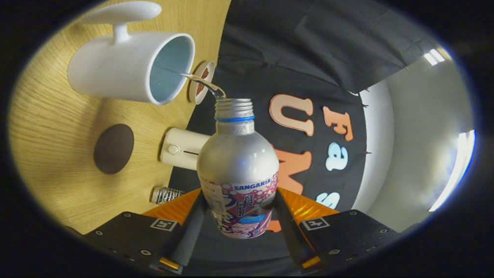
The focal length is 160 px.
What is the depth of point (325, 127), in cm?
89.8
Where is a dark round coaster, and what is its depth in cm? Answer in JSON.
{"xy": [115, 142], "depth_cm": 20.3}
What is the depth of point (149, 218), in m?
0.07
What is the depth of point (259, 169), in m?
0.10
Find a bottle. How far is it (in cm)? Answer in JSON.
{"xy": [237, 160], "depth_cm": 10.2}
